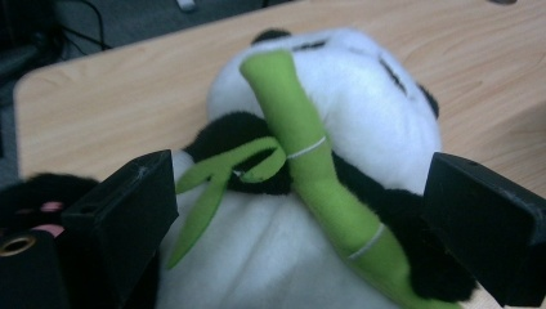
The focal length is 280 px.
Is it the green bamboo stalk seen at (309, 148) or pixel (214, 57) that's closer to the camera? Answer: The green bamboo stalk seen at (309, 148).
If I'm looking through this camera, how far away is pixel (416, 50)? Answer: Approx. 0.299 m.
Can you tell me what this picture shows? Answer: A black and white plush panda with a green fabric bamboo stalk lies on a light wooden surface, with black gripper fingers at both sides.
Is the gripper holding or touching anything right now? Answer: Its black fingers are on either side of a soft toy, but it isn't clear whether they are touching it.
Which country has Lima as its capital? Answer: Peru
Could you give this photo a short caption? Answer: Plush panda with green bamboo
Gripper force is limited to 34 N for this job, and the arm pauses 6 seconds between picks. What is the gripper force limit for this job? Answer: 34 N
